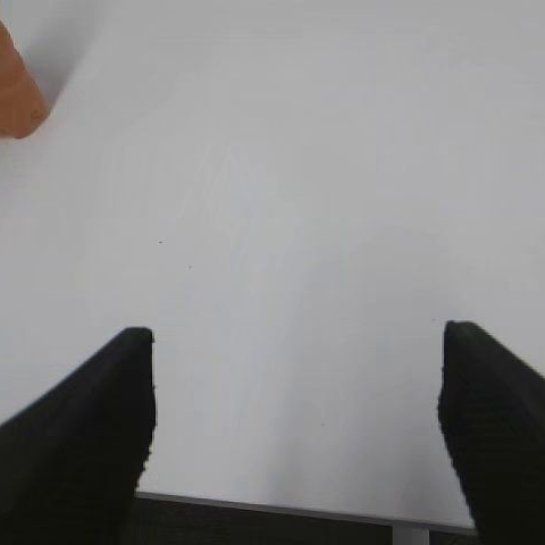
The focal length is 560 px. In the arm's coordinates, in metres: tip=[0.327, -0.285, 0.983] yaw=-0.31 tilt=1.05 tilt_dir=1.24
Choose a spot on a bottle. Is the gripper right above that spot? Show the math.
Bottle: pixel (1, 101)
Where the gripper would land: (283, 539)
Gap right in the picture ≈ -0.213 m
Gap up in the picture ≈ 0.293 m
Picture right, in the arm's axes = (cos(yaw), sin(yaw)) = (cos(-0.31), sin(-0.31)) = (0.952, -0.305)
Picture up, in the arm's axes = (-sin(yaw), cos(yaw)) = (0.305, 0.952)
Move = gap right * picture right + gap up * picture up = -0.213 * (0.952, -0.305) + 0.293 * (0.305, 0.952) = (-0.113, 0.344) m
Target = tip + move = (0.327, -0.285) + (-0.113, 0.344) = (0.214, 0.059) m
Distance to move = sqrt((-0.113)^2 + 0.344^2) = 0.362 m
Lined up (within 0.02 m)? 0.362 >= 0.02, so no
